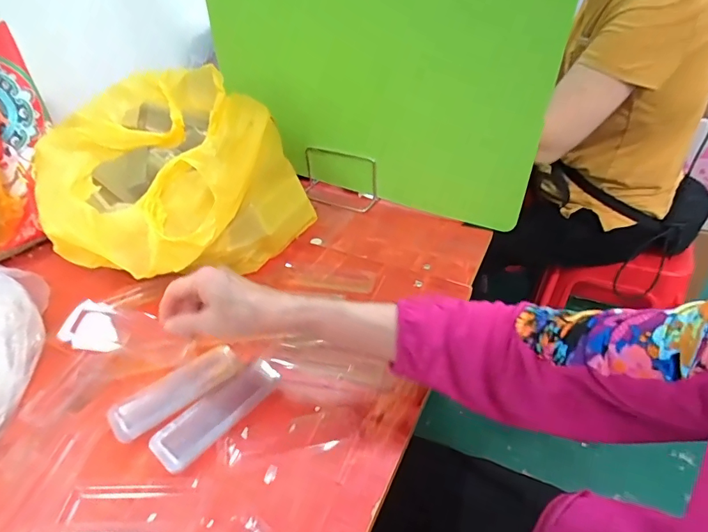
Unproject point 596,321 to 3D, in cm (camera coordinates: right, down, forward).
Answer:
(18.3, 4.2, 33.0)

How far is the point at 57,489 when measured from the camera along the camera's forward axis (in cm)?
40.7

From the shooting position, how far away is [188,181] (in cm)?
61.2

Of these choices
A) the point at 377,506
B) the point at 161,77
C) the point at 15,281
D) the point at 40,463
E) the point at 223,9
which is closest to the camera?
the point at 377,506

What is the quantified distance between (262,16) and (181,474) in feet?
2.018

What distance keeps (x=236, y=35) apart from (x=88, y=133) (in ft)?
1.051

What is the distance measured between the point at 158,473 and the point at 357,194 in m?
0.579

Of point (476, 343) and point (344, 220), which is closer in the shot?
point (476, 343)

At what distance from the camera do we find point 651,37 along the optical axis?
0.669 meters

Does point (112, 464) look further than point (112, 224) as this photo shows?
No

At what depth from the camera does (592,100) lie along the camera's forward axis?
72.7 cm

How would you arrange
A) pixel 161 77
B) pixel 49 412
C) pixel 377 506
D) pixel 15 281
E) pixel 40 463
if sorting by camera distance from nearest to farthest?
pixel 377 506
pixel 40 463
pixel 49 412
pixel 15 281
pixel 161 77

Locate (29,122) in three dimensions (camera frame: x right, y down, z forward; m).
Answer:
(-0.523, -0.232, 0.706)

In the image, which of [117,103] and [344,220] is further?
[344,220]

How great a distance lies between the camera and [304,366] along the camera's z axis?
51.9cm

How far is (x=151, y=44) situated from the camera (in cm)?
122.5

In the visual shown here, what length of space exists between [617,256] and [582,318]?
69.1cm

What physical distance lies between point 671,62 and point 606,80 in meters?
0.100

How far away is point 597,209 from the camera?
90.9cm

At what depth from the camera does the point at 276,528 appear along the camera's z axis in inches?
15.06

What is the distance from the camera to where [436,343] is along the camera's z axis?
40.5 cm

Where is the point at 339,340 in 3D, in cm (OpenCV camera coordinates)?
(-1.5, 7.6, 44.6)

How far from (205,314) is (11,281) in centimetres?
33.7
